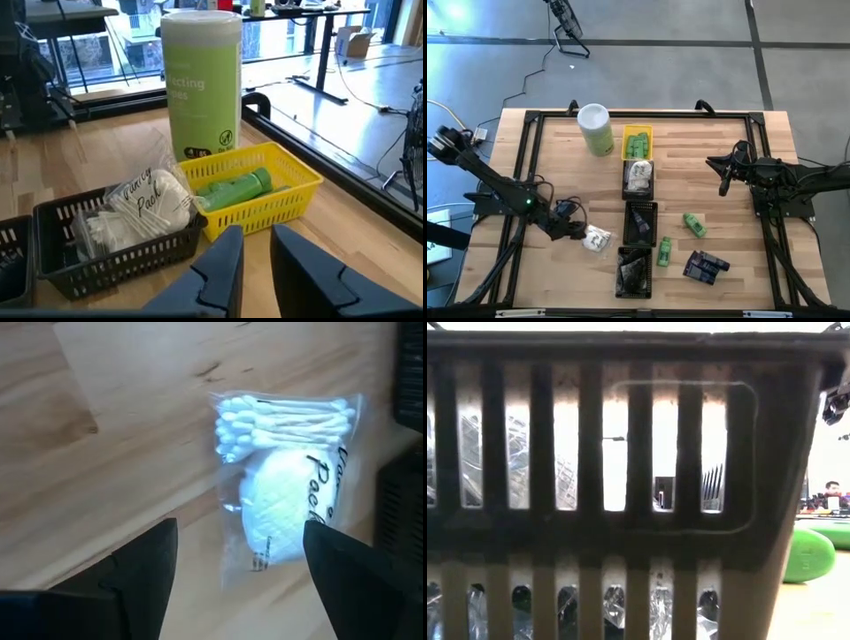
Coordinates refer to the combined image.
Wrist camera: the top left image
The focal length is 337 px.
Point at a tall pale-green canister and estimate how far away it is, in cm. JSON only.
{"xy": [200, 79], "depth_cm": 42.2}
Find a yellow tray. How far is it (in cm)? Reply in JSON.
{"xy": [274, 211], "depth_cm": 38.3}
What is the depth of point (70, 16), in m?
1.014
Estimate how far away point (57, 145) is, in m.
0.588
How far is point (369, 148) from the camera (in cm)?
238.1
